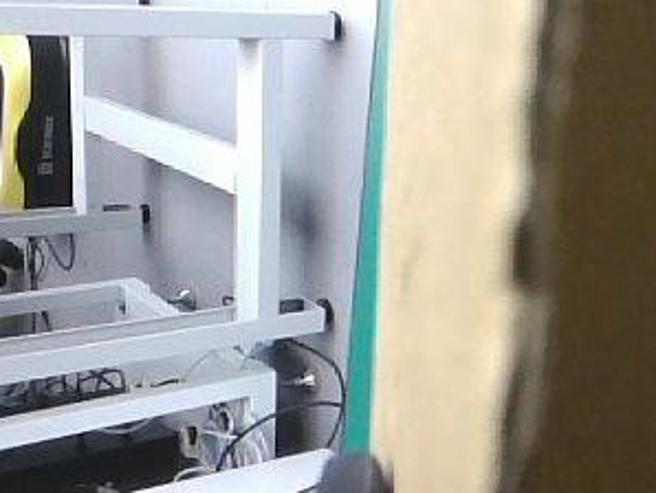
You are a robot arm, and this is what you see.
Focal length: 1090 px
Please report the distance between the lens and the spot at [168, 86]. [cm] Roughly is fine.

303 centimetres.

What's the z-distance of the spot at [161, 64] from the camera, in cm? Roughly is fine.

306 centimetres.

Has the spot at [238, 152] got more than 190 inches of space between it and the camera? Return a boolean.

False

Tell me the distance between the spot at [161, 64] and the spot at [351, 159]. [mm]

998 millimetres.

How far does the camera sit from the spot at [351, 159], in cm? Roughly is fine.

226 centimetres.

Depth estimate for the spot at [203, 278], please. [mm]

2936 millimetres.

